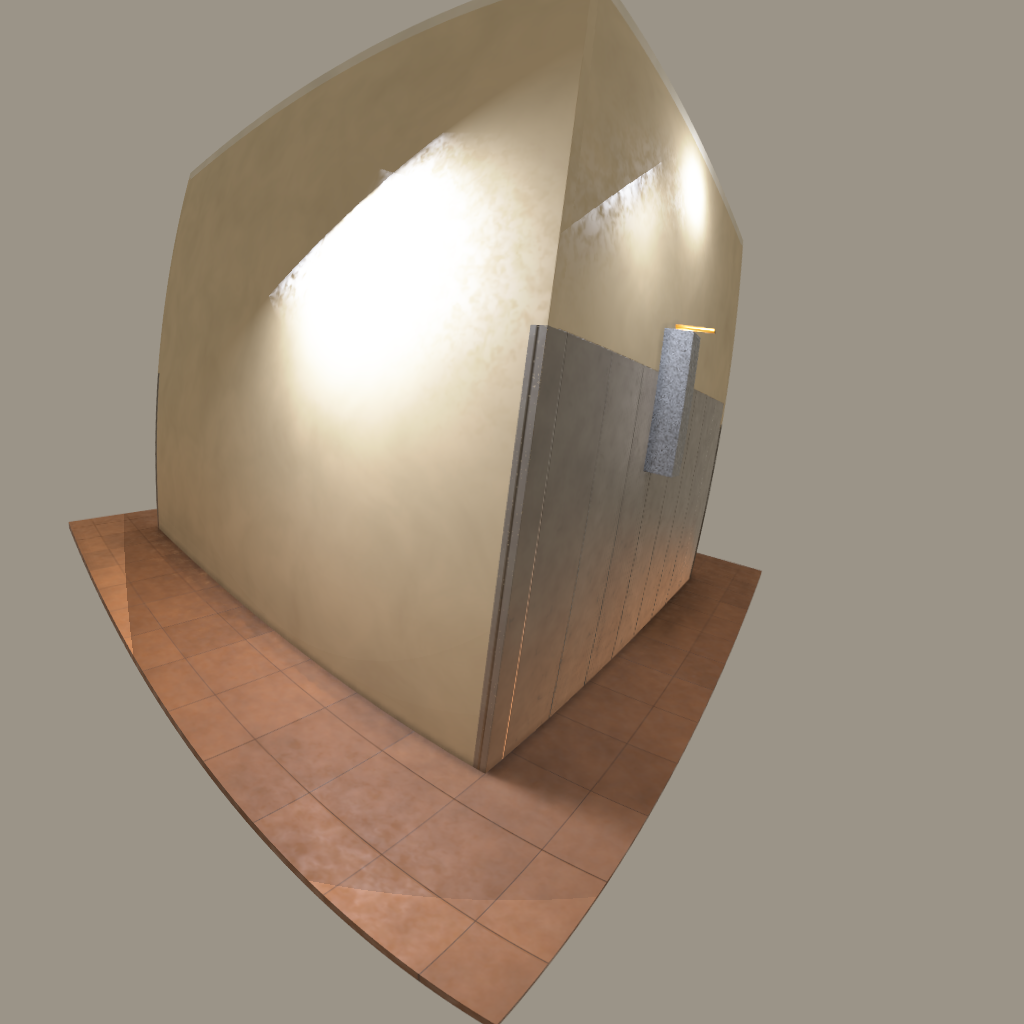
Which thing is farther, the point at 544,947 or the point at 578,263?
the point at 578,263

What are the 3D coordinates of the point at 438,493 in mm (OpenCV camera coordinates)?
(-200, -50, 1337)

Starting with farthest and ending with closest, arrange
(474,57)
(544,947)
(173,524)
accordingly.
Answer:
(173,524) → (474,57) → (544,947)

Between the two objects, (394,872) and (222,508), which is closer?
(394,872)

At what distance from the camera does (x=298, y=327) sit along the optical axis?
64.41 inches

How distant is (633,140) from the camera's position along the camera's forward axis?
1.231 meters

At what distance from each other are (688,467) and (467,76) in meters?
2.165

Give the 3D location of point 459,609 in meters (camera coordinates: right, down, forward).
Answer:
(-0.146, 0.271, 1.350)

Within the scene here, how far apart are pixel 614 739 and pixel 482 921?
2.914 ft

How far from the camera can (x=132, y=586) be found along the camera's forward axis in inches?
81.28

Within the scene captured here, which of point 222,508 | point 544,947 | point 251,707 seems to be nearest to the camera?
point 544,947

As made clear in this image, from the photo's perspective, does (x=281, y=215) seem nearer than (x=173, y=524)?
Yes

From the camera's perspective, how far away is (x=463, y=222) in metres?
1.178

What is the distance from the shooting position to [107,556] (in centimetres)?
231.2

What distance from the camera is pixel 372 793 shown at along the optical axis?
4.042 feet

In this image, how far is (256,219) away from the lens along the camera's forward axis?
5.874 ft

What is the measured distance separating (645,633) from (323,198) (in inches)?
99.57

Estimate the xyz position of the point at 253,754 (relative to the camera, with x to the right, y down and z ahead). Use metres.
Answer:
(-0.803, 0.753, 1.263)

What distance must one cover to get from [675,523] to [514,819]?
1.861m

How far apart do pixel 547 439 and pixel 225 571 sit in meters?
1.938

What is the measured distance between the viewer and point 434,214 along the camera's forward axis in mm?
1228

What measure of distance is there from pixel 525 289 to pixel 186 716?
1693mm

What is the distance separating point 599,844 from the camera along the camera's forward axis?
114.3 centimetres
